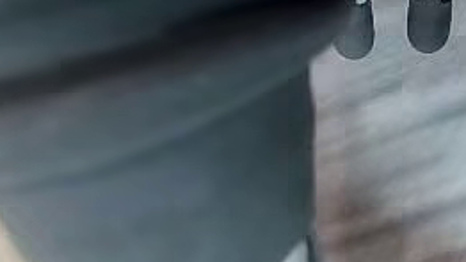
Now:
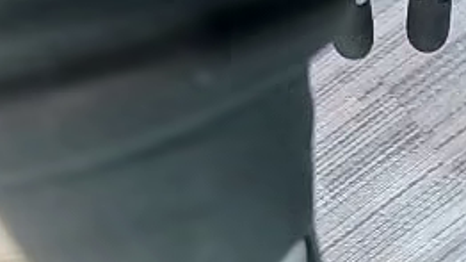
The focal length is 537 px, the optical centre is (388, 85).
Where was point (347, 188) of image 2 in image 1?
hidden
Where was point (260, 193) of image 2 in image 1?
on the gripper
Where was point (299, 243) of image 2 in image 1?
on the gripper
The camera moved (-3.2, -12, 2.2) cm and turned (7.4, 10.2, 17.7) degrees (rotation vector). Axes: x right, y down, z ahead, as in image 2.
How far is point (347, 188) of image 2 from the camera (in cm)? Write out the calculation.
Match in image 1: hidden, so can't triangulate
Estimated depth ~ 57.6 cm
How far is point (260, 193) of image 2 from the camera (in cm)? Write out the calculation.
Match in image 1: it moves with the camera, so can't triangulate
Estimated depth ~ 6.5 cm
